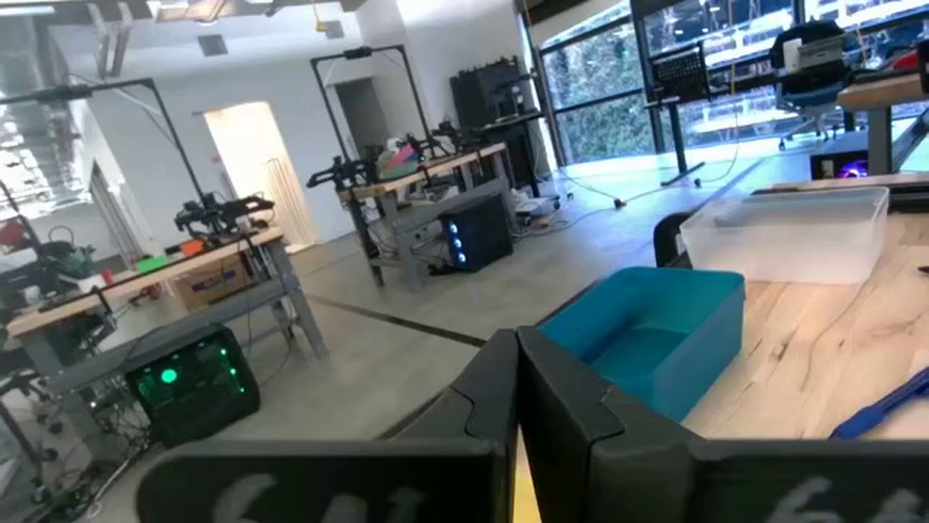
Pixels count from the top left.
**Question:** Move the jaws to point at the blue pen at pixel 868,416: how far each way?
Options: right: 250 mm, then up: 140 mm | right: 250 mm, then down: 140 mm | left: 250 mm, then up: 140 mm | left: 250 mm, then down: 140 mm
**Answer:** right: 250 mm, then down: 140 mm

**Question:** How far is it, along the gripper's heading, from the fingertips to the blue pen at pixel 868,416?
Options: 157 mm | 77 mm
**Answer:** 157 mm

